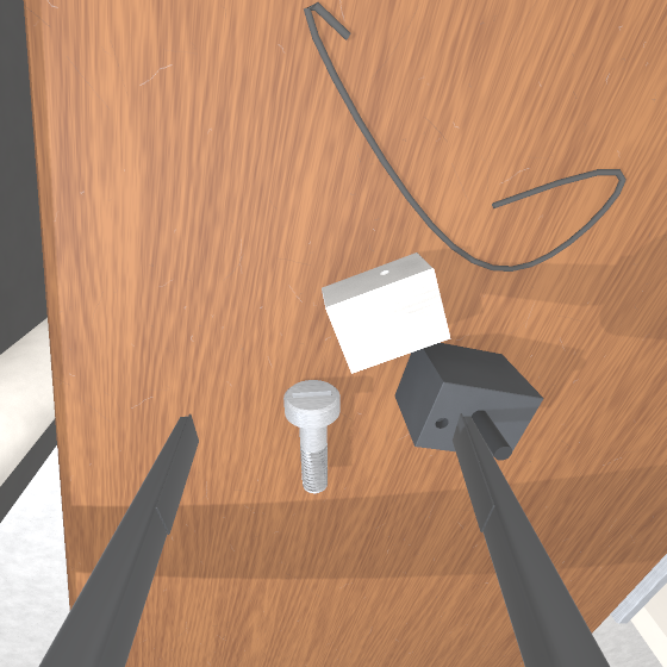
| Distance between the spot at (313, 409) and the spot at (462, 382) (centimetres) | 9.3 centimetres |
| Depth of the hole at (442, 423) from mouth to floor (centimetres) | 0.6 centimetres |
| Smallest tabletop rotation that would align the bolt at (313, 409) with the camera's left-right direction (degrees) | 90° |
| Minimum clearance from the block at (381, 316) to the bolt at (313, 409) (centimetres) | 2.5 centimetres |
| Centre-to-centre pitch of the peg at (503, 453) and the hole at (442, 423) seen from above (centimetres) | 2.3 centimetres |
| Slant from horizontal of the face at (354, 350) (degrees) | 0° |
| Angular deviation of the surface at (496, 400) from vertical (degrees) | 90° |
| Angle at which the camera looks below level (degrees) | 62° |
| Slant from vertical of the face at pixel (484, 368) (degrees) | 0° |
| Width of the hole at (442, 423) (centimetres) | 0.8 centimetres |
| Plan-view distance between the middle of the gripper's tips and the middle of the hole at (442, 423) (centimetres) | 10.2 centimetres |
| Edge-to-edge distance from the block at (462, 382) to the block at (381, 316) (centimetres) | 1.2 centimetres |
